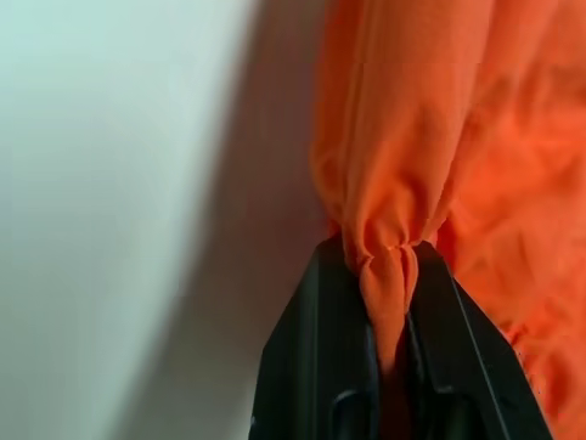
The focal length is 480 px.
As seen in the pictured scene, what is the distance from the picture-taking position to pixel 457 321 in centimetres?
6.7

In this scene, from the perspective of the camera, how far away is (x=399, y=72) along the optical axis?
6.7 cm

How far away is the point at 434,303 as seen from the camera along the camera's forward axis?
0.223 feet

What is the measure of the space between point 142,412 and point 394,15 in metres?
0.078

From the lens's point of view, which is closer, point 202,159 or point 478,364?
point 478,364

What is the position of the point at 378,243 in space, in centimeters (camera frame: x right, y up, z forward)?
(1.3, -0.3, 7.0)

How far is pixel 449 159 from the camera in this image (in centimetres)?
7.2

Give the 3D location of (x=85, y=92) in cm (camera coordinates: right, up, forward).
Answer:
(-3.3, 2.0, 7.7)

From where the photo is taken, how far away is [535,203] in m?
0.128

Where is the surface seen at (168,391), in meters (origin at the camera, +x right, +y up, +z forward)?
(-0.022, -0.031, 0.089)

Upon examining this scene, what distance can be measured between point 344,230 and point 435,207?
0.049ft

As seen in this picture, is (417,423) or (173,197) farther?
(173,197)

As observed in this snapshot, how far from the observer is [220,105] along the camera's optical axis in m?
0.091

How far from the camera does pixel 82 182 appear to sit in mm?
78

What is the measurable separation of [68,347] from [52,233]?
0.018 meters

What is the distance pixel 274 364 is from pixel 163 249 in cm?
3.4

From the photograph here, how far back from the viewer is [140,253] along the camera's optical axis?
0.277 feet

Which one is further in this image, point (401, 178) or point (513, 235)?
point (513, 235)

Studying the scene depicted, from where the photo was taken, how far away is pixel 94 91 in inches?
3.05

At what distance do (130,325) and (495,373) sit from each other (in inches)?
2.31

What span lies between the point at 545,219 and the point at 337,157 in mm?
83
